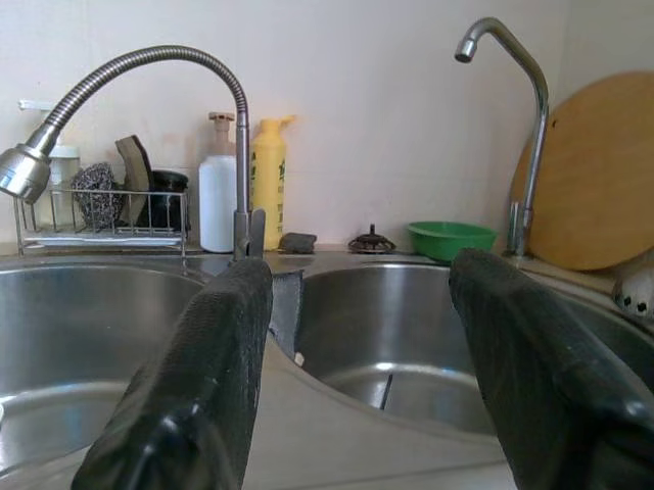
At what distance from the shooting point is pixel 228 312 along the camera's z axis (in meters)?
0.068

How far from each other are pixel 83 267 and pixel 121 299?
0.058m

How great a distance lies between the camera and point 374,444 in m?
0.220

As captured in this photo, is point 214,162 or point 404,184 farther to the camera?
point 404,184

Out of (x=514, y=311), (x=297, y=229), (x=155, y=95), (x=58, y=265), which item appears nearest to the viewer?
(x=514, y=311)

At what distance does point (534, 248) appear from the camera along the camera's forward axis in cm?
66.6

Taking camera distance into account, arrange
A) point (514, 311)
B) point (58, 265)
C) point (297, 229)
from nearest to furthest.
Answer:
point (514, 311) → point (58, 265) → point (297, 229)

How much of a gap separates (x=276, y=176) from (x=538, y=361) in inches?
21.67

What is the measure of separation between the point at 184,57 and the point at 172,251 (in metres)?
0.251

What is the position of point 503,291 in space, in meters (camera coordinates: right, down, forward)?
(0.032, 0.009, 0.075)

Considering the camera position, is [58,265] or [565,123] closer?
[58,265]

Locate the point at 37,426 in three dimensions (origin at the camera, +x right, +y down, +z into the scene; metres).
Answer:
(-0.315, 0.202, 0.449)

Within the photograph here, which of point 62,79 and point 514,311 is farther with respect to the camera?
point 62,79

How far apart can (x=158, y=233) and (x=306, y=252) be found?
0.206 metres

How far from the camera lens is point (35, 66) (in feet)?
1.723

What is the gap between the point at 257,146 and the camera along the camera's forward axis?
585mm

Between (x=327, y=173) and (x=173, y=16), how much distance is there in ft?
0.990

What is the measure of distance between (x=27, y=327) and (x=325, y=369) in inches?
14.01

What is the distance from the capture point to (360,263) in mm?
591

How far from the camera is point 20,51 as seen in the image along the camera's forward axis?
518 mm

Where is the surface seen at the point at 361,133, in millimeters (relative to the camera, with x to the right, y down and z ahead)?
(54, -170, 657)

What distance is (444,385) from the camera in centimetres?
57.5

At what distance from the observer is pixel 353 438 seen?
226mm
